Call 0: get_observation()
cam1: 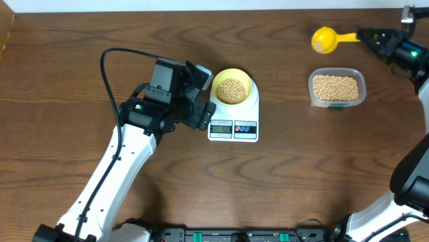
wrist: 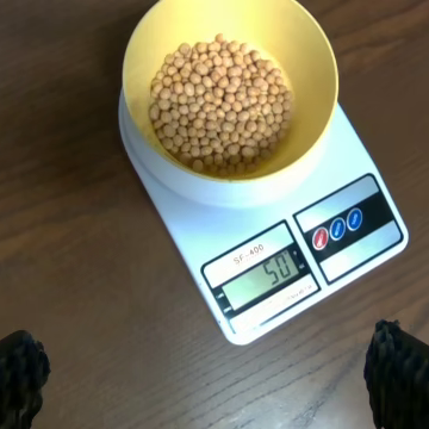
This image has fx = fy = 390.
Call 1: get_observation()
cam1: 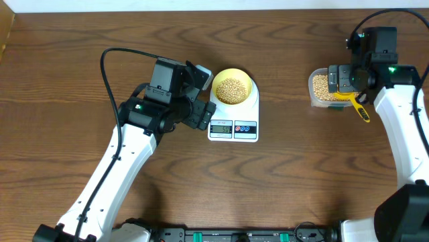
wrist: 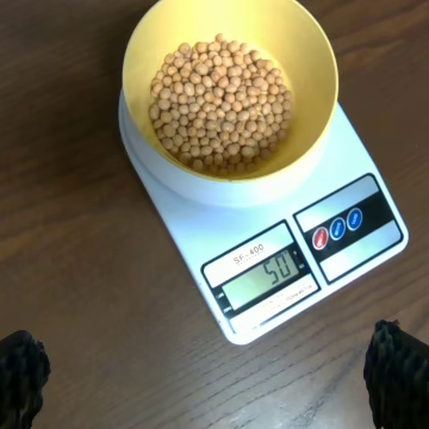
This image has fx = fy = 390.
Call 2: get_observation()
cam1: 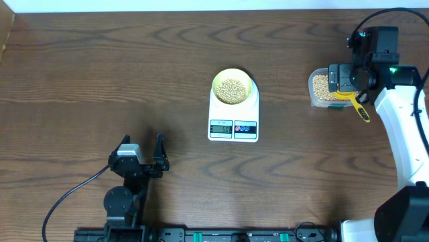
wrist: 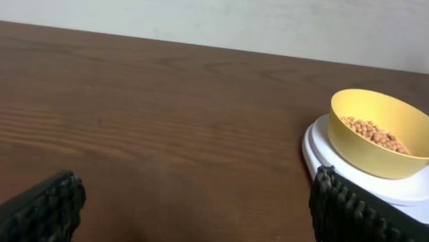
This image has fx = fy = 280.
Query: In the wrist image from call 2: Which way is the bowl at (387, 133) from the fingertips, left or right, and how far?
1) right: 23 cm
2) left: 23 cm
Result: 1
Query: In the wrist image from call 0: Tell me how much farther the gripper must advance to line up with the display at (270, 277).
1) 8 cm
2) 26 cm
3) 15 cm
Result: 3
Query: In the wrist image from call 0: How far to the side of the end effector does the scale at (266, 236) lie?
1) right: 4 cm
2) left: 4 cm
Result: 1
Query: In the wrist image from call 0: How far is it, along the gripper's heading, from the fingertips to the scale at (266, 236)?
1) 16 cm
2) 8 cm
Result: 1
